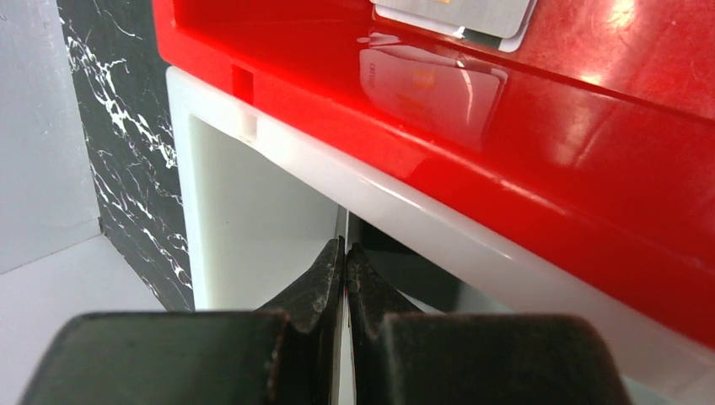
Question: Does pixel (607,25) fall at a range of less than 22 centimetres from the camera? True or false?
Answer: True.

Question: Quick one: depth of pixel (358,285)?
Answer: About 9.8 centimetres.

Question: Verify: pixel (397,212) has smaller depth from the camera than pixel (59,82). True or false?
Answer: True.

